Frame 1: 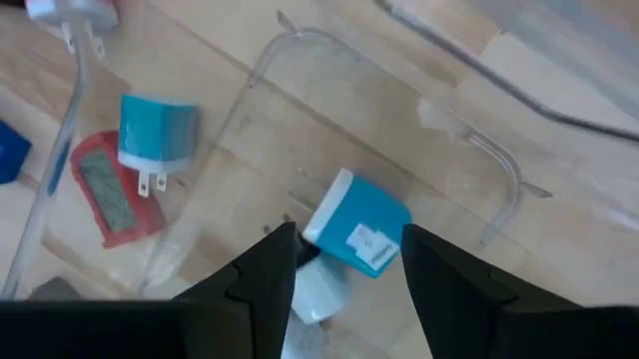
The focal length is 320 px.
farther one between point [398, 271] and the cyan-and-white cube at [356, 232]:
Point [398, 271].
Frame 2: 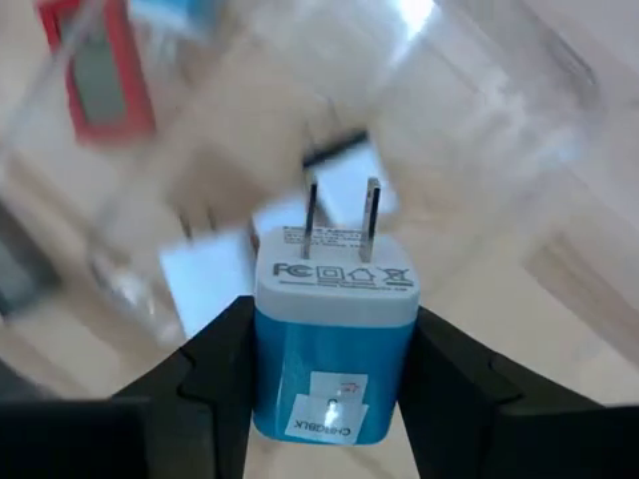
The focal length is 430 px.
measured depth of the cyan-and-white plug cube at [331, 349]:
8.1 cm.
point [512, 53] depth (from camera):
18.8 cm.
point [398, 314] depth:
8.0 cm.
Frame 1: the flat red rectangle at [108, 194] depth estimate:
18.1 cm.
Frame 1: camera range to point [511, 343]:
5.4 cm.
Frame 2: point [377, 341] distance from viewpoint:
8.1 cm.
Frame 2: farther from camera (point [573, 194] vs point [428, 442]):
Point [573, 194].
